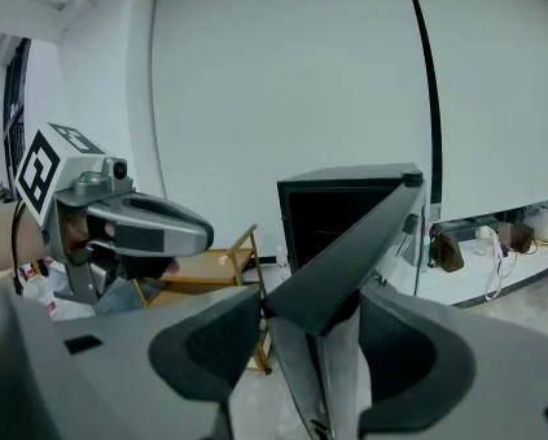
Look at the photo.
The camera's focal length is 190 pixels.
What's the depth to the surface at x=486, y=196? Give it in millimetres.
821 mm

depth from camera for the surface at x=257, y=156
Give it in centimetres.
109.8 cm

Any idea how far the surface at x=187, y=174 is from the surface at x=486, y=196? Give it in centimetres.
199.7 cm

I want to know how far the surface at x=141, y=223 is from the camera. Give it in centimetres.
14.9 cm

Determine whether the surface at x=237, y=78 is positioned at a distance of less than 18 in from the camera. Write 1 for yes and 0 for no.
0

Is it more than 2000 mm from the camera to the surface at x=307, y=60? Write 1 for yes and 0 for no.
0

